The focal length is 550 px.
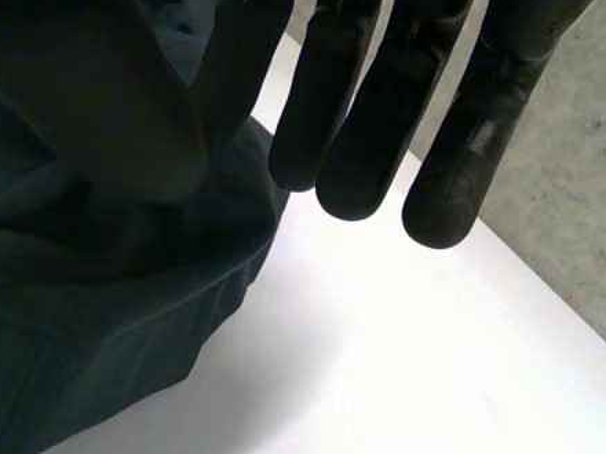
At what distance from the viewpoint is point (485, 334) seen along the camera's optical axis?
376mm

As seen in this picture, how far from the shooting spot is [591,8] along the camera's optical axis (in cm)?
56.8

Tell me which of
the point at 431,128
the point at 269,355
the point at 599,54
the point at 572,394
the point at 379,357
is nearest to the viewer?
the point at 269,355

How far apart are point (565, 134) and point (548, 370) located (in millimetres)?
295

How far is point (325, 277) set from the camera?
11.56 inches

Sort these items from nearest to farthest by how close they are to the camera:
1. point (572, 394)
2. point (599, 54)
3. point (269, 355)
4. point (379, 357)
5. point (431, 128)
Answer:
point (269, 355) → point (379, 357) → point (572, 394) → point (599, 54) → point (431, 128)

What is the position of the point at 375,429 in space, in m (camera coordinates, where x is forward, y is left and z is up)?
(0.226, -0.030, -0.084)

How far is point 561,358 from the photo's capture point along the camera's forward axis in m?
0.445

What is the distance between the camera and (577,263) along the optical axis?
1.959 ft

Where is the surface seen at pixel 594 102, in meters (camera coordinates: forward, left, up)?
(0.575, -0.300, 0.128)

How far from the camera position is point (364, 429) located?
0.727 feet

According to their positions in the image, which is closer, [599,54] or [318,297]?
[318,297]

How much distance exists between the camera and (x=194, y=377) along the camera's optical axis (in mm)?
186

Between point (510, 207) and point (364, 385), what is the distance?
0.445 metres

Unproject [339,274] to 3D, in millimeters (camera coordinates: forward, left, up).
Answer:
(304, -20, -27)

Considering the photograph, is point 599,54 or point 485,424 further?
point 599,54

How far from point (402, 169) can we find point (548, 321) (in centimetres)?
20.2

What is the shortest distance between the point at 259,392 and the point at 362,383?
6.2 centimetres

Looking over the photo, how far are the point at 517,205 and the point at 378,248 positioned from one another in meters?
0.320

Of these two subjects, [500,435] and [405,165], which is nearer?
[500,435]

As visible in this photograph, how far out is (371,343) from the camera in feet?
0.894

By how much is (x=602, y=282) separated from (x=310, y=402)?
0.487 meters

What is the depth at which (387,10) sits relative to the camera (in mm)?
672
